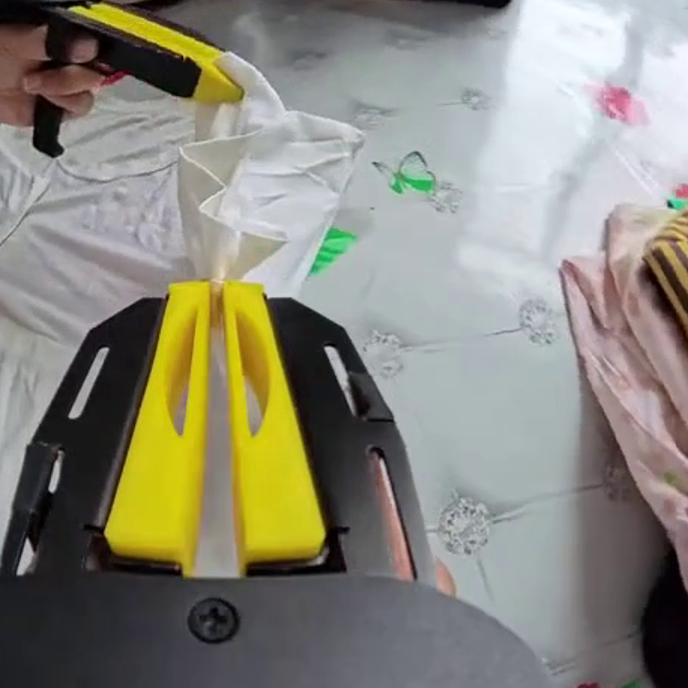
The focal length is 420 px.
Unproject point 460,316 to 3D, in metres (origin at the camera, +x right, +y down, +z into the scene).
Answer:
(0.081, -0.018, 0.293)

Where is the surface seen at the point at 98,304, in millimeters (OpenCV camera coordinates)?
(-190, -29, 289)

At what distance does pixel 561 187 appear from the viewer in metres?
0.336

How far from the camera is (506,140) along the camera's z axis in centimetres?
35.4

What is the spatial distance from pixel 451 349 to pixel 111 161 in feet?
1.166

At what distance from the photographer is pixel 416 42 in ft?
1.346

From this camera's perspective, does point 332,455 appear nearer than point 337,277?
Yes

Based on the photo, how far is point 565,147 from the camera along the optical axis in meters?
0.353

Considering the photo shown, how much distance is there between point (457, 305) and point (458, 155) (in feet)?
0.470

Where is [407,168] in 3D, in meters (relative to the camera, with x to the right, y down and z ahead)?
(0.059, -0.142, 0.339)

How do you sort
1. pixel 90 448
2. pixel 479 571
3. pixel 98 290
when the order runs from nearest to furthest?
pixel 90 448, pixel 479 571, pixel 98 290

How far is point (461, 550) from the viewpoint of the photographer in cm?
24.2

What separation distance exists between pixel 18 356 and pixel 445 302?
0.332 m

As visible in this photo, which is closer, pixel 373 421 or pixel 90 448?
pixel 90 448

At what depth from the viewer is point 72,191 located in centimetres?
33.2

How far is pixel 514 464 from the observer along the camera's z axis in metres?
0.260

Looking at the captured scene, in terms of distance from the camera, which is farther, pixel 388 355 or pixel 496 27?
pixel 496 27

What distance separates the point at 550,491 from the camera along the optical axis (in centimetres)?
25.5

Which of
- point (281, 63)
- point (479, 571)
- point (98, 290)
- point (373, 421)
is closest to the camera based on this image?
point (373, 421)

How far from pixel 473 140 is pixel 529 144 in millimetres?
54

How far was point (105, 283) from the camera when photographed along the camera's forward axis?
296 mm

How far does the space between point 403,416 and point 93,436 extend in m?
0.220

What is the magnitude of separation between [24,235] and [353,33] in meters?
0.435
